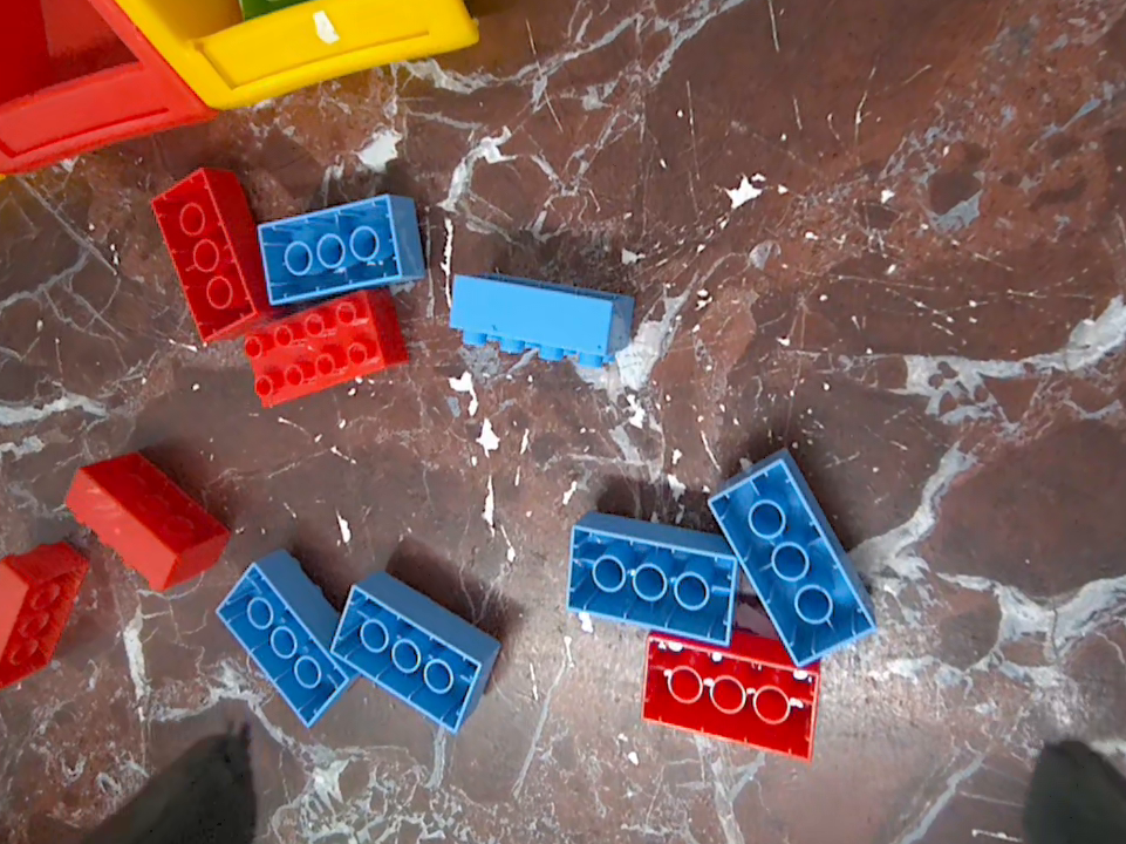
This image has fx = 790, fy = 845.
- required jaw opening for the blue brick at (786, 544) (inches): 1.4
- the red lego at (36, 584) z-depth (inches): 14.8
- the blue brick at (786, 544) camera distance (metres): 0.283
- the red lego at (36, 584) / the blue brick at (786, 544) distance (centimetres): 35.2
